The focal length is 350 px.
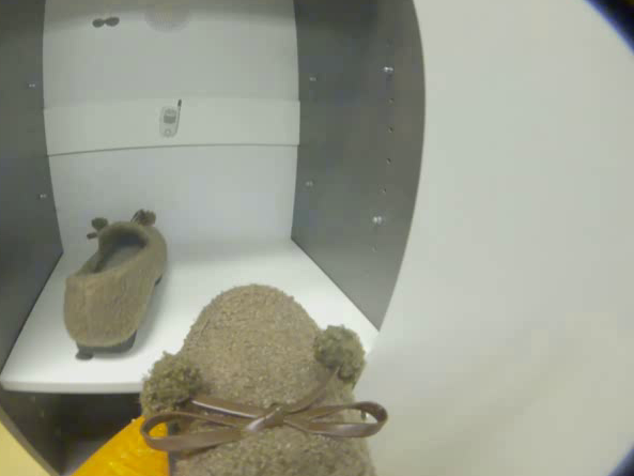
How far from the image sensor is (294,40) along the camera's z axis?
1.394 feet

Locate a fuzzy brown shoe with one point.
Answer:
[253,348]

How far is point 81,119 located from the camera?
347mm

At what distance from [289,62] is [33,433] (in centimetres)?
58.9

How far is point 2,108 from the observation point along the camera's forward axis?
20.4 cm

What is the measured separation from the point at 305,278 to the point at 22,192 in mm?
339

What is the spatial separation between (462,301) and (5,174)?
0.394m

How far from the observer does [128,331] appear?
229mm

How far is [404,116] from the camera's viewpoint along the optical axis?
0.276 m

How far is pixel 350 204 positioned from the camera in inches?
14.80

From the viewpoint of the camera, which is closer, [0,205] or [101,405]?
[0,205]

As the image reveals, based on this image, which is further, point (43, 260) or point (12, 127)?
point (43, 260)

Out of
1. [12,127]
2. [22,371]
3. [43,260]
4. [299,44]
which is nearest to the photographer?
[22,371]

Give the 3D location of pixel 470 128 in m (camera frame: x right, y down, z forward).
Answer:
(0.110, -0.083, 0.211)

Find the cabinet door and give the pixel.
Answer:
(531, 242)

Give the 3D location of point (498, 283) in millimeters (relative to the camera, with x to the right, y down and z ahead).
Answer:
(119, 28, 200)

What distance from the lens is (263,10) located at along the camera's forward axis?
392 millimetres

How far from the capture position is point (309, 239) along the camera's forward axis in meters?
0.477

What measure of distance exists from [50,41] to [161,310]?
424mm

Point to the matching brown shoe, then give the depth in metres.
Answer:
(114, 290), 0.217 metres
